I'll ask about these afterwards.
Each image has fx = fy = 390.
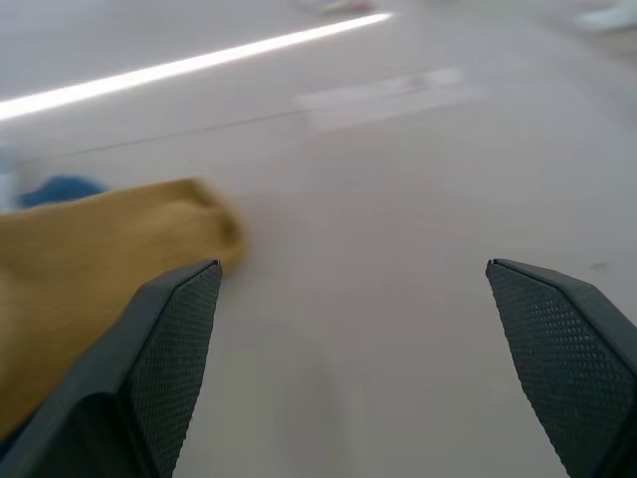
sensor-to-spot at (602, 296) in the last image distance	7.1 centimeters.
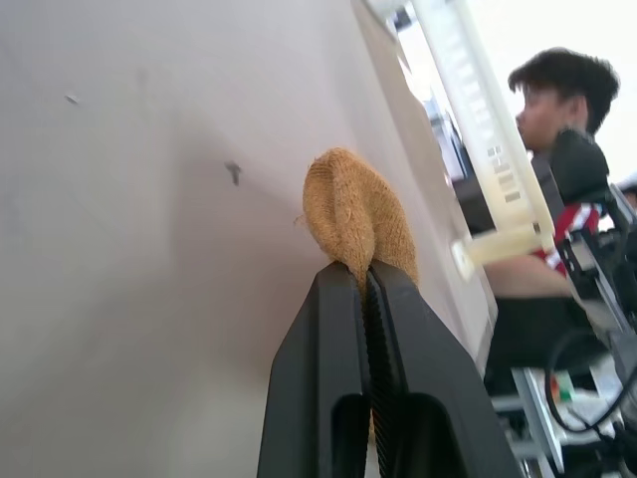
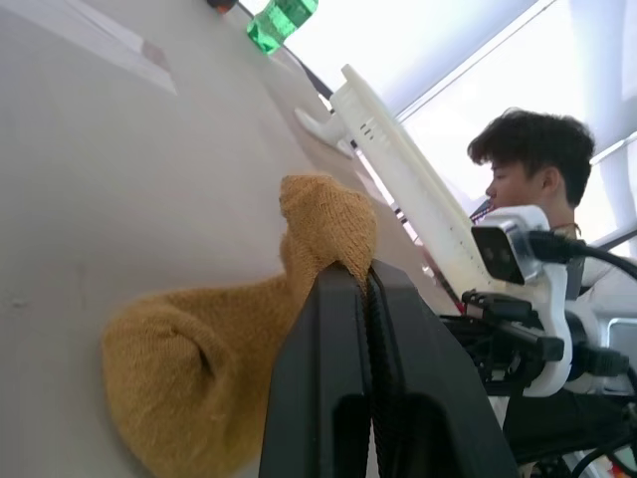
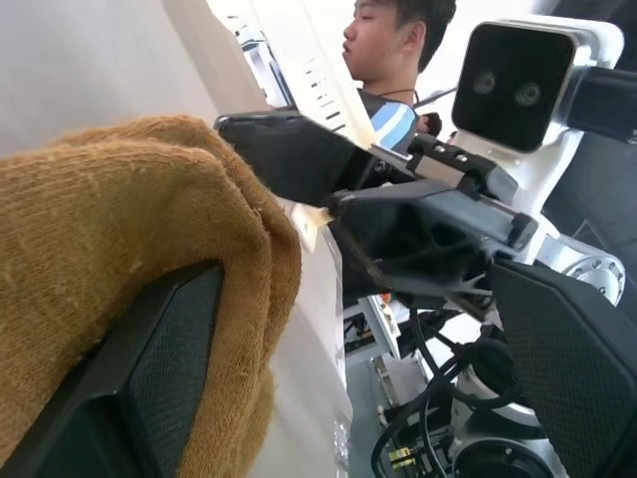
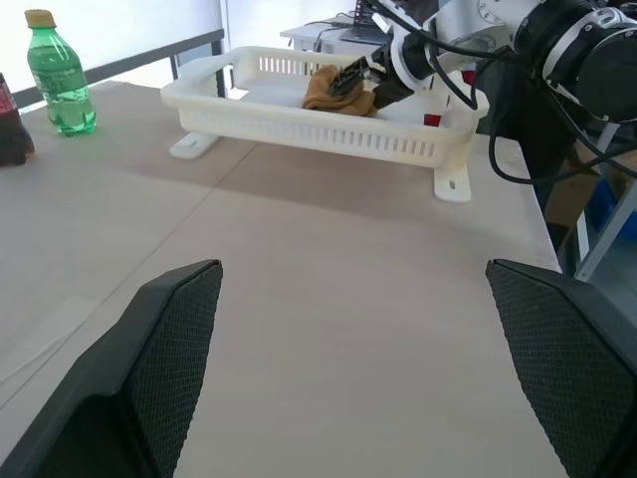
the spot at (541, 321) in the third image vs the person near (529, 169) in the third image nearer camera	The spot at (541, 321) in the third image.
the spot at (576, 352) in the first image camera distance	6.8 centimeters.
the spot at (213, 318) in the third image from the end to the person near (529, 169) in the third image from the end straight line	85.6 centimeters.
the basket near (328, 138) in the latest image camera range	42.4 centimeters.
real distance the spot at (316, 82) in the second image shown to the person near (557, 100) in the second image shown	92.0 centimeters.
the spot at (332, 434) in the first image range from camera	13.9 centimeters.
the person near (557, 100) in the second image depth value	92.0 centimeters.
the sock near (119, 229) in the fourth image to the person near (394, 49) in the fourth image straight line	90.0 centimeters.
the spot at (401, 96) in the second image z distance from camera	49.9 centimeters.
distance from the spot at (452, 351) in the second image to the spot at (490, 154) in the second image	36.5 centimeters.
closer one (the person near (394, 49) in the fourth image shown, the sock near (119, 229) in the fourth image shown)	The sock.
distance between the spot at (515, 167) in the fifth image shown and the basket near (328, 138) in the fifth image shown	28.3 centimeters.
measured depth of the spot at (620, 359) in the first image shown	5.9 centimeters.
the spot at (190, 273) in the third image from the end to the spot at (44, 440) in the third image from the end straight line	9.3 centimeters.
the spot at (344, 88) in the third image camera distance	48.6 centimeters.
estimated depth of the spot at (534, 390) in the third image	23.4 centimeters.
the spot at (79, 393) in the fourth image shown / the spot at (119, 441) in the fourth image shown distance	0.9 centimeters.
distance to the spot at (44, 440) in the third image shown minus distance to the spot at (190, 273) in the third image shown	-8.4 centimeters.
